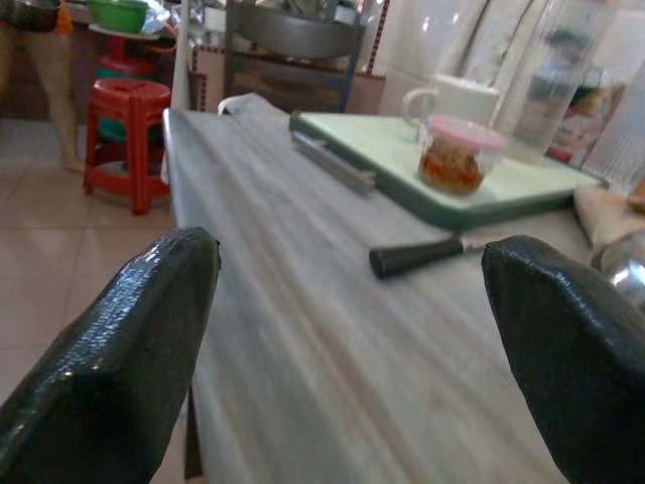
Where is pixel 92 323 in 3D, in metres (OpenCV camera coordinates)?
(-0.035, 0.013, 0.061)

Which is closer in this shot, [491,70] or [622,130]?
[622,130]

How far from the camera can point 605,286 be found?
7.0 cm

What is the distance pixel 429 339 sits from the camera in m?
0.223

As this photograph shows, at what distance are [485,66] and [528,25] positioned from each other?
12.3cm

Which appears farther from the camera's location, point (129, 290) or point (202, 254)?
point (202, 254)

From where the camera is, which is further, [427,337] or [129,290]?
[427,337]

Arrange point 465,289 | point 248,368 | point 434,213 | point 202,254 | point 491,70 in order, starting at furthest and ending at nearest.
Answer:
point 491,70 → point 434,213 → point 465,289 → point 248,368 → point 202,254

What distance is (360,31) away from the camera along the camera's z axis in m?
1.050

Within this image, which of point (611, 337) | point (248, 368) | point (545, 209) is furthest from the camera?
point (545, 209)

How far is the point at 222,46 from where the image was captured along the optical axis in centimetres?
102.9

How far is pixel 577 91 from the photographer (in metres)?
0.580

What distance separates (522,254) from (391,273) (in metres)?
0.180

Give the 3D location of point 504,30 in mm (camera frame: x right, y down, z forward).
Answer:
(348, -398, 776)

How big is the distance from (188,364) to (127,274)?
0.023m

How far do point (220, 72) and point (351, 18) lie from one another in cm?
39.2

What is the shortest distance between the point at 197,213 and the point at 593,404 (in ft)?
0.883

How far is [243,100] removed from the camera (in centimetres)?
97.8

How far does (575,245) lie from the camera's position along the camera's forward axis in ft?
1.287

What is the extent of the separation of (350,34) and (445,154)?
0.798m

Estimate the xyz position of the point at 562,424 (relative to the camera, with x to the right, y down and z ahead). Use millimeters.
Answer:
(42, 32, 70)

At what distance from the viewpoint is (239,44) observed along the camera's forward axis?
1.031 meters

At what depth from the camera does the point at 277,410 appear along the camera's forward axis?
166 mm
